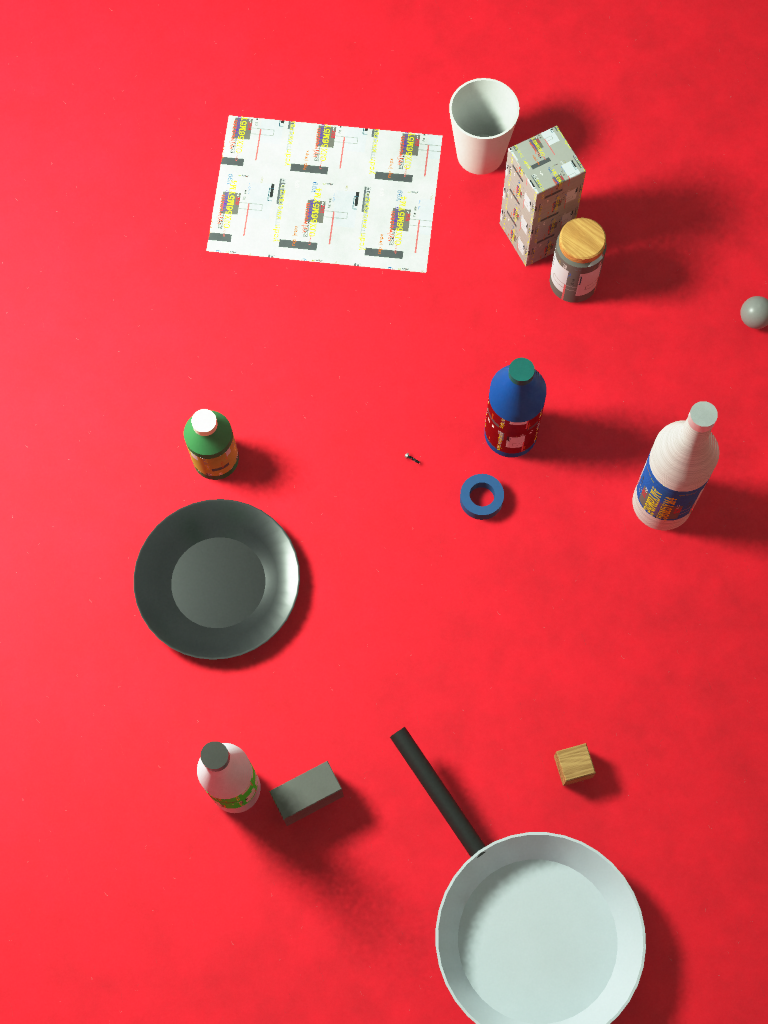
How far does the camera sit from the plate located at (216,579)?
Answer: 2.03 metres
Checking: how far is the bottle located at (211,444) from my camera right now?
Answer: 1.98 metres
Could you tell me how far apart the bottle located at (211,444) and the spot at pixel (229,174) really are?
Answer: 0.45 metres
